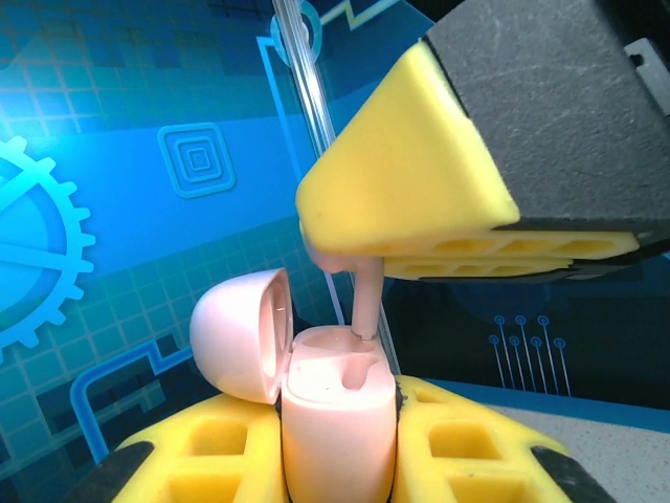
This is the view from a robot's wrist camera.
What distance separates the pale earbud at (363, 300) from the camera?
[A] 8 cm
[B] 13 cm
[A] 8 cm
What distance separates the lid at (245, 334) from the camera?
[A] 1 cm
[B] 7 cm
[C] 4 cm
[D] 2 cm
[B] 7 cm
What distance separates the spot at (300, 387) from the camera?
[A] 14 cm
[B] 7 cm
[B] 7 cm
What distance separates the pink case at (335, 420) from the camera?
[A] 4 cm
[B] 1 cm
[C] 2 cm
[D] 6 cm
[D] 6 cm
What distance separates the spot at (136, 264) from the camera?
[A] 58 cm
[B] 158 cm
[C] 95 cm
[A] 58 cm
What distance separates the spot at (341, 461) from the camera?
[A] 10 cm
[B] 7 cm
[B] 7 cm
